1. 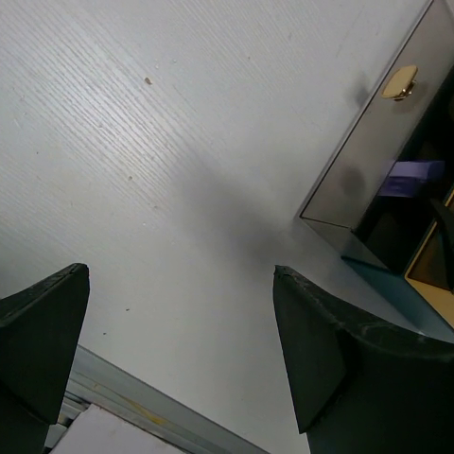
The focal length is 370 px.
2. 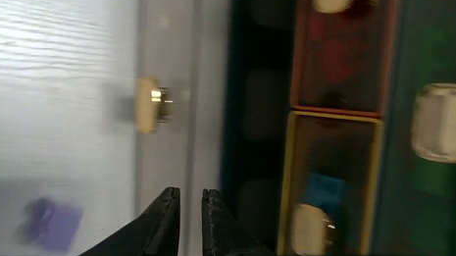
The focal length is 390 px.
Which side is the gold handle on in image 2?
Left

